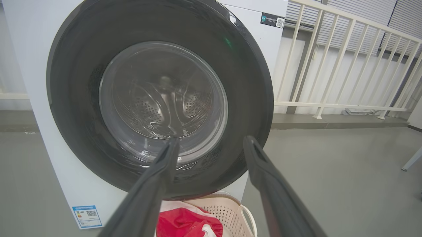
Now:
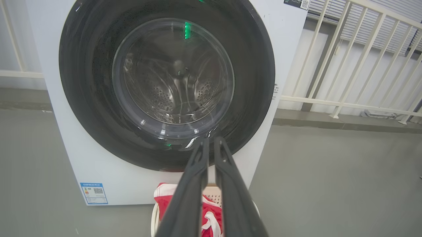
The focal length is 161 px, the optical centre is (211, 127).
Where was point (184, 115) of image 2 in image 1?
[174, 129]
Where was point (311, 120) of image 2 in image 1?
[296, 123]
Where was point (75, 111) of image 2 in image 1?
[64, 136]
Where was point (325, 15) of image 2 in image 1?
[301, 24]
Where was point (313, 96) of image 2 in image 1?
[296, 100]
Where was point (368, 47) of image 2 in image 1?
[343, 50]
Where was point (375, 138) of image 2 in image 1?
[357, 134]
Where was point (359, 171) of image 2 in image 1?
[345, 168]
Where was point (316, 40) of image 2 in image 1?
[295, 47]
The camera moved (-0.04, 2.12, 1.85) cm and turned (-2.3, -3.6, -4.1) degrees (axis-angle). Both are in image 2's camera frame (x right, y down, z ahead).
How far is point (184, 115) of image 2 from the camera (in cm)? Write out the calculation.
In image 1: (174, 129)
Lens distortion: small
Corrected for the turn = (174, 129) rotated by (2.3, 3.6, 4.1) degrees = (185, 120)
Shift in y = 120 - 115 = 5 px, too small to triangulate
Depth by eye ≈ 49.6 cm
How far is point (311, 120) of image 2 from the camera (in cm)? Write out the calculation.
In image 1: (296, 123)
Lens distortion: small
Corrected for the turn = (296, 123) rotated by (2.3, 3.6, 4.1) degrees = (310, 123)
Shift in y = 123 - 120 = 3 px, too small to triangulate
Depth by eye ≈ 157.0 cm
